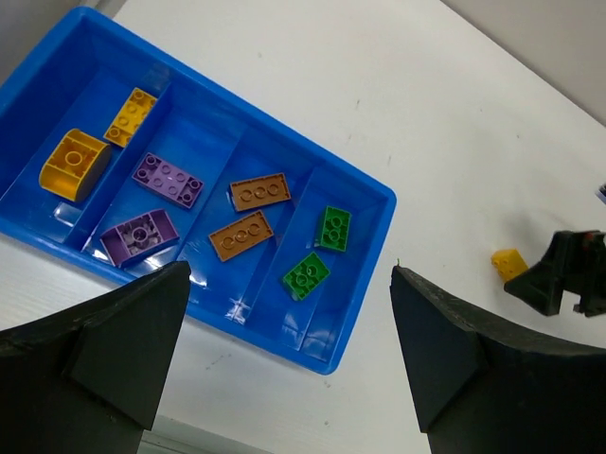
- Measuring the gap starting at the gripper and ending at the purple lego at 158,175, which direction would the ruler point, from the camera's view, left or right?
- Left.
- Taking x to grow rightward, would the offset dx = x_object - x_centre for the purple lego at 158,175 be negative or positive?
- Negative.
